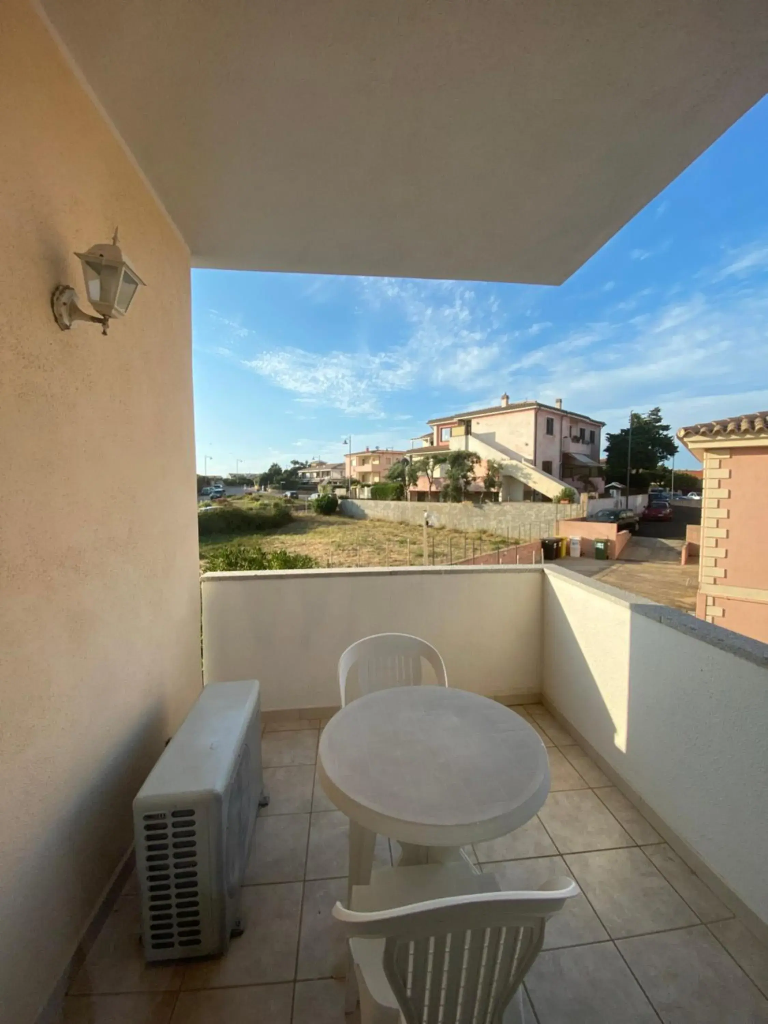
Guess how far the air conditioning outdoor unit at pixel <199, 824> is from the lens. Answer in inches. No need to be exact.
49 in
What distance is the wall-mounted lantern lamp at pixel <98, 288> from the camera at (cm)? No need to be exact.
124 cm
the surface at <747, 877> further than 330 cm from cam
no
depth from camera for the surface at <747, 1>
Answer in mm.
1145 mm
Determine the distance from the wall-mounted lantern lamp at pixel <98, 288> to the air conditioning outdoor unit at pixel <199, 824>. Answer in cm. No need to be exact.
142 cm
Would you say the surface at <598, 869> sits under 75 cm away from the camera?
no
